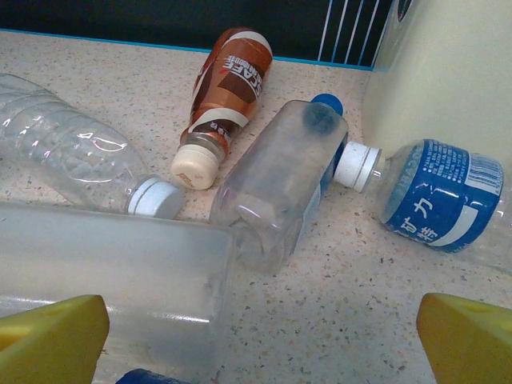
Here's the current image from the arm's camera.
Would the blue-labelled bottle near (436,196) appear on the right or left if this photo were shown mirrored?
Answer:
left
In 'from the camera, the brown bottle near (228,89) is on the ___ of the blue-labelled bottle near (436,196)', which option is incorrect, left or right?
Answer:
right
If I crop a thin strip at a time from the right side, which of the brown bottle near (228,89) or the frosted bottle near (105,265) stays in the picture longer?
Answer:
the frosted bottle
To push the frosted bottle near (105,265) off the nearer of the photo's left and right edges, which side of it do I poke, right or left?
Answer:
right
